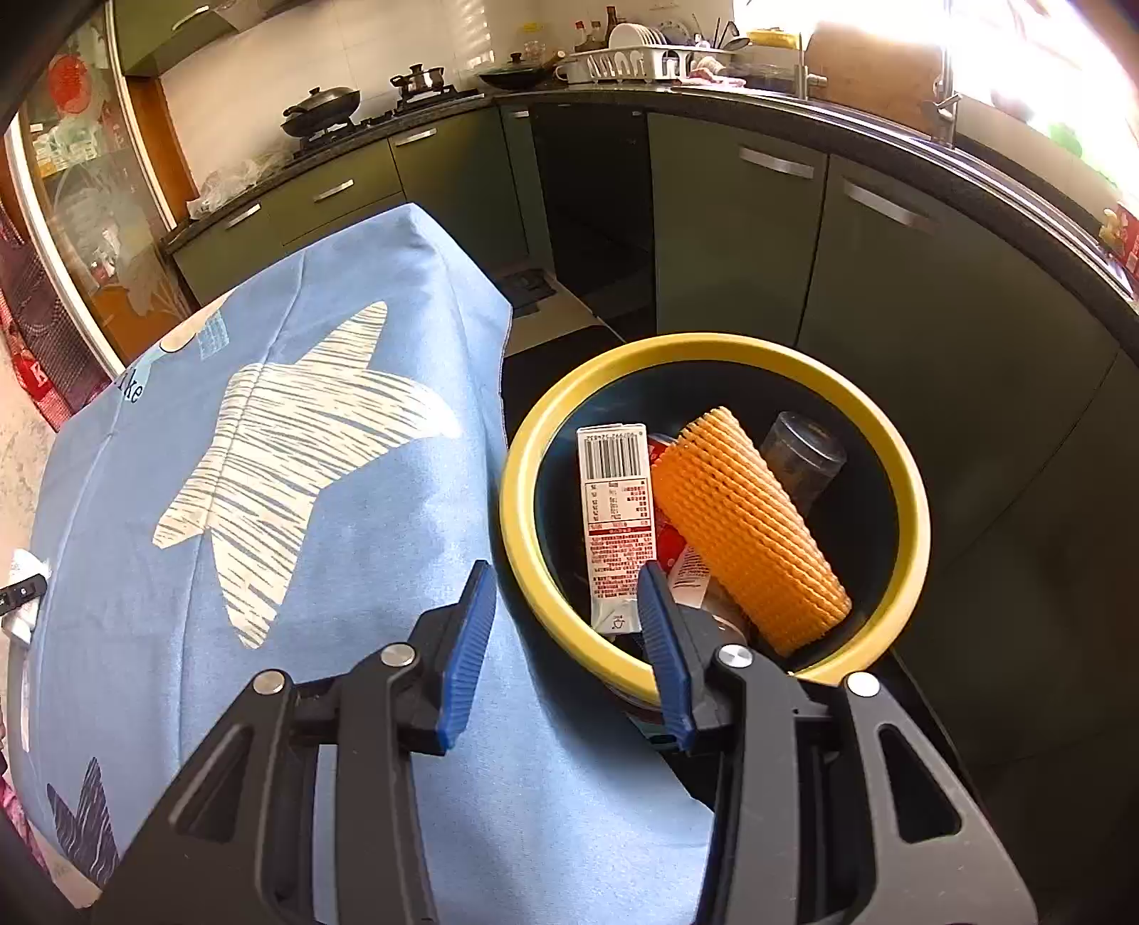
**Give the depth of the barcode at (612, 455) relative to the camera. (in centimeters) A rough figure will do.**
23 centimeters

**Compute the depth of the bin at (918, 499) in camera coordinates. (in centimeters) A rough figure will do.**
18 centimeters

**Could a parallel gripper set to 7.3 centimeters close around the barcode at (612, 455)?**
yep

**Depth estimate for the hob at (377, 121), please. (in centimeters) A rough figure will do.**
111 centimeters

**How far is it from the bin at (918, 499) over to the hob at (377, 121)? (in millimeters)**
1792 millimeters

